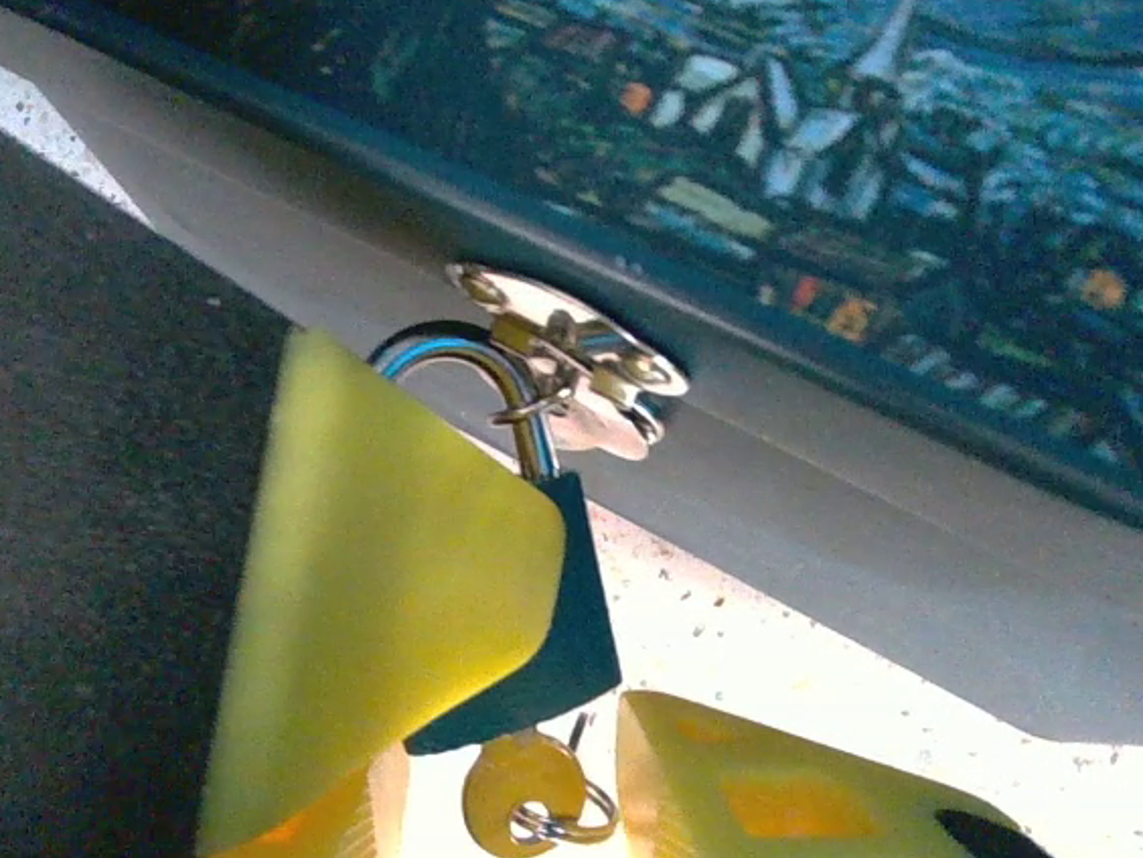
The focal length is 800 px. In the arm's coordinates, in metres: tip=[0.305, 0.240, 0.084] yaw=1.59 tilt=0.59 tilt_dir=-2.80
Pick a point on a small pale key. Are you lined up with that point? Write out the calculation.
Small pale key: at (523, 794)
Going straight down, the gripper lands at: (511, 731)
Gap right in the picture ≈ 0.002 m
Gap up in the picture ≈ -0.006 m
Picture right, in the arm's axes = (cos(yaw), sin(yaw)) = (cos(1.59), sin(1.59)) = (-0.019, 1.000)
Picture up, in the arm's axes = (-sin(yaw), cos(yaw)) = (-1.000, -0.019)
Move = gap right × picture right + gap up × picture up = 0.002 × (-0.019, 1.000) + (-0.006) × (-1.000, -0.019) = (0.006, 0.002) m
Goal = tip + move = (0.305, 0.240) + (0.006, 0.002) = (0.311, 0.242) m
Distance to move = √(0.006² + 0.002²) = 0.006 m
Lined up (within 0.02 m)? 0.006 < 0.02, so yes
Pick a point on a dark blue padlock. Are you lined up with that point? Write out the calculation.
Dark blue padlock: at (562, 631)
Going straight down, the gripper lands at: (511, 731)
Gap right in the picture ≈ 0.007 m
Gap up in the picture ≈ 0.013 m
Picture right, in the arm's axes = (cos(yaw), sin(yaw)) = (cos(1.59), sin(1.59)) = (-0.019, 1.000)
Picture up, in the arm's axes = (-sin(yaw), cos(yaw)) = (-1.000, -0.019)
Move = gap right × picture right + gap up × picture up = 0.007 × (-0.019, 1.000) + 0.013 × (-1.000, -0.019) = (-0.013, 0.007) m
Goal = tip + move = (0.305, 0.240) + (-0.013, 0.007) = (0.292, 0.247) m
Distance to move = √((-0.013)² + 0.007²) = 0.015 m
Lined up (within 0.02 m)? 0.015 < 0.02, so yes
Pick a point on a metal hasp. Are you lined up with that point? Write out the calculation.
Metal hasp: at (568, 364)
Going straight down, the gripper lands at: (511, 731)
Gap right in the picture ≈ 0.010 m
Gap up in the picture ≈ 0.040 m
Picture right, in the arm's axes = (cos(yaw), sin(yaw)) = (cos(1.59), sin(1.59)) = (-0.019, 1.000)
Picture up, in the arm's axes = (-sin(yaw), cos(yaw)) = (-1.000, -0.019)
Move = gap right × picture right + gap up × picture up = 0.010 × (-0.019, 1.000) + 0.040 × (-1.000, -0.019) = (-0.040, 0.009) m
Goal = tip + move = (0.305, 0.240) + (-0.040, 0.009) = (0.265, 0.249) m
Distance to move = √((-0.040)² + 0.009²) = 0.041 m
Lined up (within 0.02 m)? 0.041 ≥ 0.02, so no
